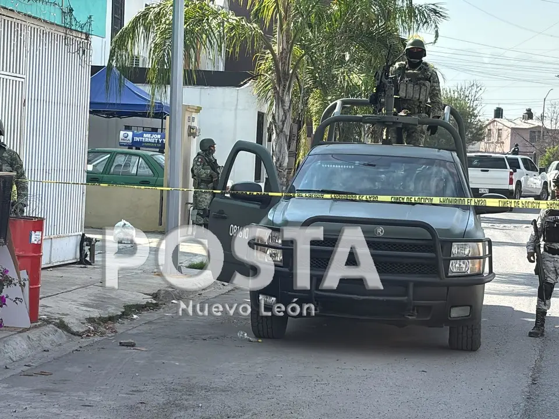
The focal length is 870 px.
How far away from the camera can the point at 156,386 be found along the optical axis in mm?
6133

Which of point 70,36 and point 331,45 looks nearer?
point 70,36

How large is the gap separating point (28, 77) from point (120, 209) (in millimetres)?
6924

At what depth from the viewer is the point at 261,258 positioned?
24.7 ft

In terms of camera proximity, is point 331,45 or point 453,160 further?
point 331,45

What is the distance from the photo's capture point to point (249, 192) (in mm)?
8690

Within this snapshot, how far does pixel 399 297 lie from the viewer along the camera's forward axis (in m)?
7.12

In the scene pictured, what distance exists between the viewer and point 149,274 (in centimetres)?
1179

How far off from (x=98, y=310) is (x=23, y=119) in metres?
3.17

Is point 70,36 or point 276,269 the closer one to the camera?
point 276,269

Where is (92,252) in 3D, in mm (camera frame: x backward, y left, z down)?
(-12265, 2643, 607)

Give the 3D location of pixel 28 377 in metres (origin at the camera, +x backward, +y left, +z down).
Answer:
(-6.31, 1.84, 1.23)

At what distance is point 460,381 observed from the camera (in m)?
6.61

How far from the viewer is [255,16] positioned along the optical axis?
1532cm

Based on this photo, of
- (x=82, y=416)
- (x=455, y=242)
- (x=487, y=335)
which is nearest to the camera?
(x=82, y=416)

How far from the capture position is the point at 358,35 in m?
15.7

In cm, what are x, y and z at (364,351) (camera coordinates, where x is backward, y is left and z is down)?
(-768, -74, 125)

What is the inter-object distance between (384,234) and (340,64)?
983 cm

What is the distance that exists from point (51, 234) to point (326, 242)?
18.1ft

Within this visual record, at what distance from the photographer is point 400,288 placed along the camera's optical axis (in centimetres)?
713

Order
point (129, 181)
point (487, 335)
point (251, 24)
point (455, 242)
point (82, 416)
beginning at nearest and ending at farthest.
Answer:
1. point (82, 416)
2. point (455, 242)
3. point (487, 335)
4. point (251, 24)
5. point (129, 181)

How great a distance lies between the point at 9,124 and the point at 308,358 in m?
5.34

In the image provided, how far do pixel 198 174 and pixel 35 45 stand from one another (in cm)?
425
